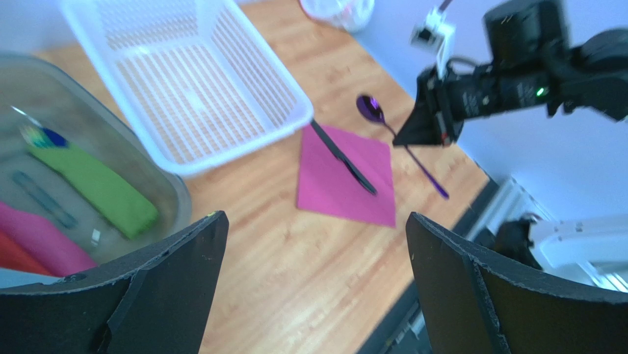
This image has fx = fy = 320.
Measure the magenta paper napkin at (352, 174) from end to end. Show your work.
Real size ~ 20.1 cm
Endpoints: (299, 164), (393, 183)
Apparent size = sqrt((393 - 299)**2 + (183 - 164)**2) = 96 px
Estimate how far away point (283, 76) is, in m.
0.550
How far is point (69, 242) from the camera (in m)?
0.399
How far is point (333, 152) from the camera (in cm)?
64.2
